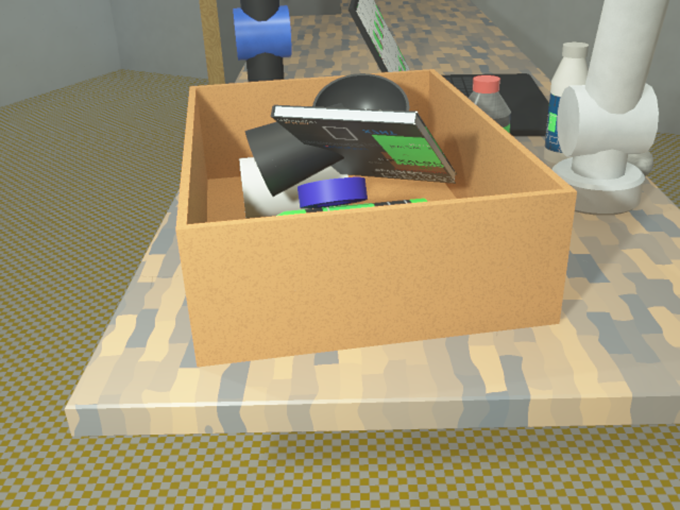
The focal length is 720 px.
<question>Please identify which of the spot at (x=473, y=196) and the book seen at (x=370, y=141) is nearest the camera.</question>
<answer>Comparing how far the spot at (x=473, y=196) and the book seen at (x=370, y=141) are from the camera, the nearer is the book seen at (x=370, y=141).</answer>
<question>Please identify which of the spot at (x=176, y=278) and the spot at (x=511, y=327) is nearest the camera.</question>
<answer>Comparing how far the spot at (x=176, y=278) and the spot at (x=511, y=327) are from the camera, the nearer is the spot at (x=511, y=327).</answer>
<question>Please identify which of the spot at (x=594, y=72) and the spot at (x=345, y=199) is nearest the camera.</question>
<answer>Comparing how far the spot at (x=594, y=72) and the spot at (x=345, y=199) are from the camera, the nearer is the spot at (x=345, y=199).</answer>
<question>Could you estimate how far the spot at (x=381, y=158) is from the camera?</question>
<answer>Relative to the camera, the spot at (x=381, y=158) sits at a depth of 26.5 in.</answer>
